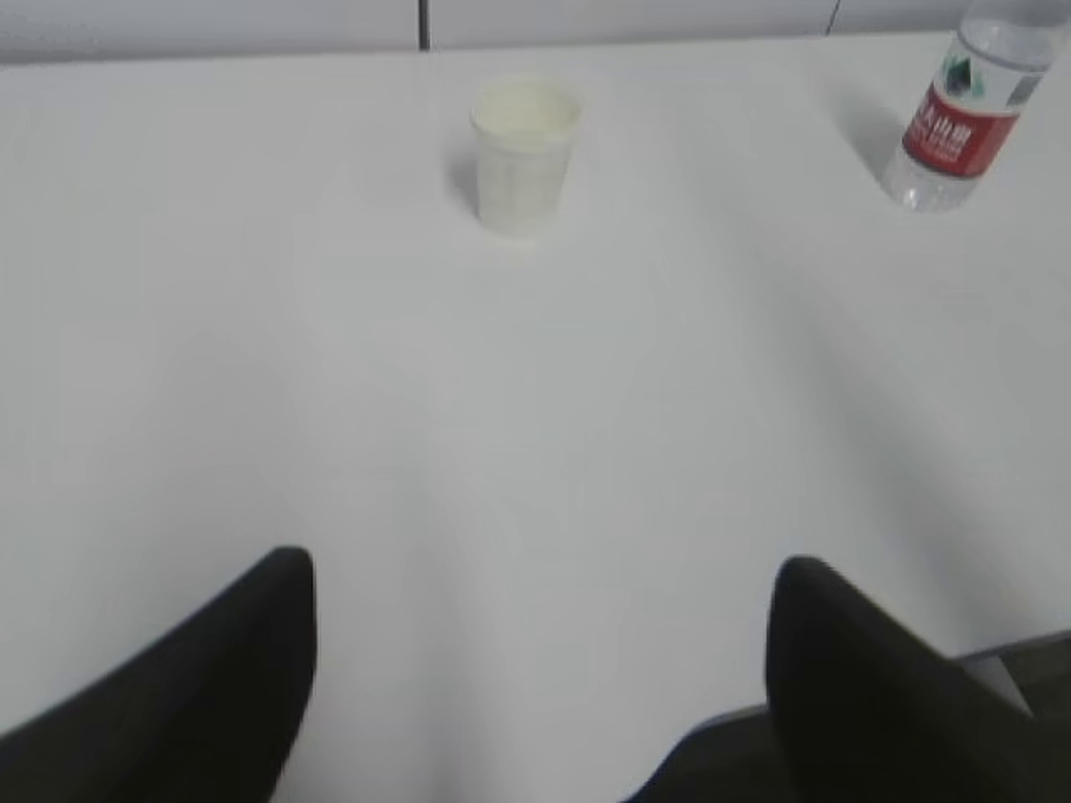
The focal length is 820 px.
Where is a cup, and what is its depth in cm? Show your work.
Pixel: (524, 156)
Edges: (492, 230), (538, 78)
Span in the image = √((538 − 492)² + (230 − 78)²) = 159 px
True span ≈ 9.9 cm
Depth = focal length × true span / span in the image = 820 × 9.9 / 159 = 51.1 cm
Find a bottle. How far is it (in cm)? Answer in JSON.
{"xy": [968, 116], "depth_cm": 52.3}
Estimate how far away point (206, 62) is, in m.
0.639
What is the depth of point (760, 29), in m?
0.765
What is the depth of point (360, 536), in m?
0.385
